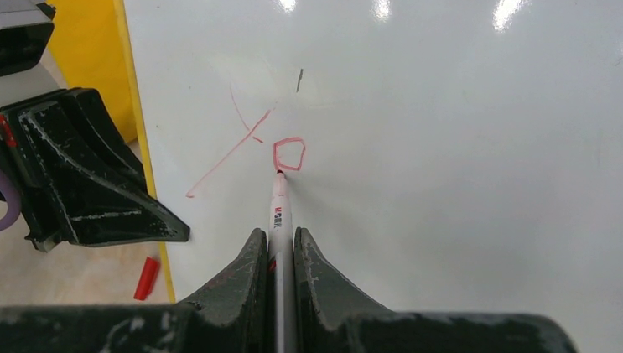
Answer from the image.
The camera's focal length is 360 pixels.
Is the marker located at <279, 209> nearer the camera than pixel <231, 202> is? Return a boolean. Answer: True
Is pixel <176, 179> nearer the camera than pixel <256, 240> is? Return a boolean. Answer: False
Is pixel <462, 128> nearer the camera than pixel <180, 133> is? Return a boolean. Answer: True
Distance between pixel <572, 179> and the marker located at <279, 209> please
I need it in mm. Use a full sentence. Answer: The real-world distance between pixel <572, 179> and the marker located at <279, 209> is approximately 128 millimetres.
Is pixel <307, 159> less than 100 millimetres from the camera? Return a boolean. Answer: False
